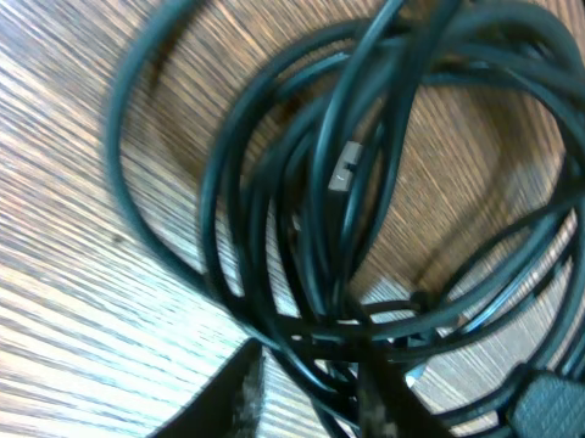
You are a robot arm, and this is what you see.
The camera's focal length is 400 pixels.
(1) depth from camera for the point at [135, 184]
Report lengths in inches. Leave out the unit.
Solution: 3.7
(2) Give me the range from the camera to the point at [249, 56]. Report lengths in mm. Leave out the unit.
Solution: 86
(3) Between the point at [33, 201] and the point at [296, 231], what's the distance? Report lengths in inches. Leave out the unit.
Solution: 2.4
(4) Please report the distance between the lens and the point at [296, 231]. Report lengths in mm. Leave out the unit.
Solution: 105
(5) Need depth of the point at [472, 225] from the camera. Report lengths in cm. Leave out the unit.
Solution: 13.8
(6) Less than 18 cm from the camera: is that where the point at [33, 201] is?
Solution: yes
